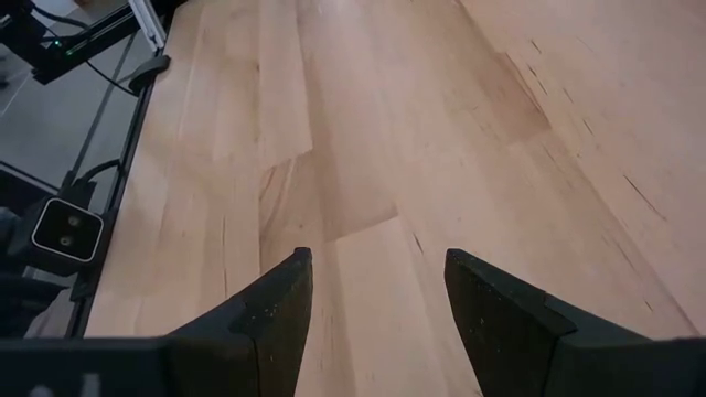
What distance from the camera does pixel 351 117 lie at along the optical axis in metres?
0.260

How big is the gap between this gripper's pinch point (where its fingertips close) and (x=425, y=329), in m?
0.075

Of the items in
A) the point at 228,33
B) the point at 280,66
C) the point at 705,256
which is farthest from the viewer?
the point at 228,33

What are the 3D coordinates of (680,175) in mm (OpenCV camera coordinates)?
(146, -10, 157)

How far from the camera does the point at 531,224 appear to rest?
172mm

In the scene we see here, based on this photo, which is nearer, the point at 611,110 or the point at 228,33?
the point at 611,110

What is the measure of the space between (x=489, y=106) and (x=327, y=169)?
0.110m

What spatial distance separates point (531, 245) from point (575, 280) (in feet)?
0.075

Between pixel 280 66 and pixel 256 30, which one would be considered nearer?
pixel 280 66

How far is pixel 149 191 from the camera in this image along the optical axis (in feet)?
1.032

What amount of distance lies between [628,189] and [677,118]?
45mm

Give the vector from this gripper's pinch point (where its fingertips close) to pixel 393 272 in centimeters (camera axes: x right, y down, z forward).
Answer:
(1.1, 2.0, 7.8)

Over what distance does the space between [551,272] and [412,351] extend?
0.234 ft

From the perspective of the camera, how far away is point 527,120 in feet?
0.661

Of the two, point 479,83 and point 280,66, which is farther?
point 280,66

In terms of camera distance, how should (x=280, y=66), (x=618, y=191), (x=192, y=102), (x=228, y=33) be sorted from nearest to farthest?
(x=618, y=191), (x=280, y=66), (x=192, y=102), (x=228, y=33)

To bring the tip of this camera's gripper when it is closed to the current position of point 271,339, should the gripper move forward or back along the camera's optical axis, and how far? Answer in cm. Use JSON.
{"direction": "back", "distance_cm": 4.2}

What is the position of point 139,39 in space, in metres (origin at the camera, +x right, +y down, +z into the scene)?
(-0.328, -0.249, 0.552)

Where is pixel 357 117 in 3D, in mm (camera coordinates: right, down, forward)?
(5, -59, 258)

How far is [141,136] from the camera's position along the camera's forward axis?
372 millimetres

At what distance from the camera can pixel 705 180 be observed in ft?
0.502

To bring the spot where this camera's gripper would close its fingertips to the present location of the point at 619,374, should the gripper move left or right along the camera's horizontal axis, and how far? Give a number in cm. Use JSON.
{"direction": "right", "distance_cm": 2.5}

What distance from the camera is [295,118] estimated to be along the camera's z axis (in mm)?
285

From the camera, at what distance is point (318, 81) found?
0.299 metres

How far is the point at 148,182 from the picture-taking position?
12.70 inches

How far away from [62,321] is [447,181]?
302 mm

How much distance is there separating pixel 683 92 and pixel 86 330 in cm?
39.1
